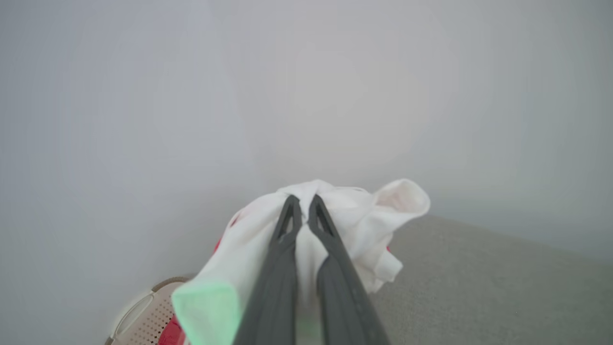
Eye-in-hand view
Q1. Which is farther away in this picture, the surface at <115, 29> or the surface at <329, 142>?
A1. surface at <329, 142>

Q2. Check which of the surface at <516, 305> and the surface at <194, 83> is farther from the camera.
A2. surface at <194, 83>

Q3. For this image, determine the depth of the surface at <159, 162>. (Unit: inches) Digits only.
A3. 18.9

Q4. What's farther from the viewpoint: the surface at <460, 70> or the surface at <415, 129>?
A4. surface at <415, 129>

